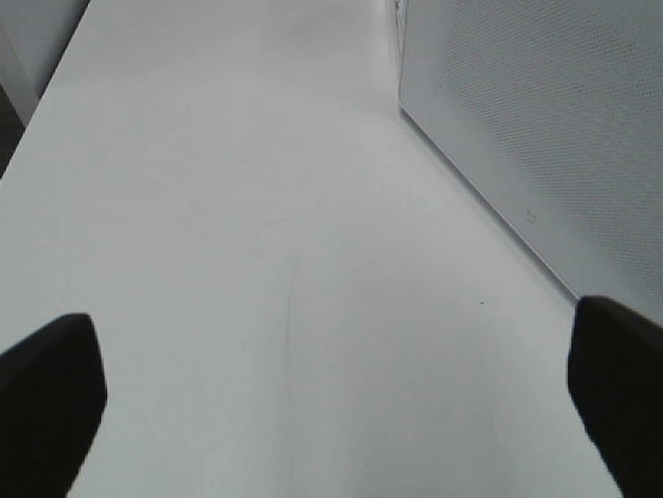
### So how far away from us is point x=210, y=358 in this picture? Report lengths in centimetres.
About 39.8 cm.

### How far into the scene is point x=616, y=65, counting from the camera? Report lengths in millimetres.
It's 303 mm away.

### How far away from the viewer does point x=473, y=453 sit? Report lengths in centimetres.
Approximately 35.8 cm.

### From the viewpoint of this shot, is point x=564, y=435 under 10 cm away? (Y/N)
N

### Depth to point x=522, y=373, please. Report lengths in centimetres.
Maybe 38.9 cm.

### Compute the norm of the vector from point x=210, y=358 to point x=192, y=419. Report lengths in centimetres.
roughly 4.1 cm

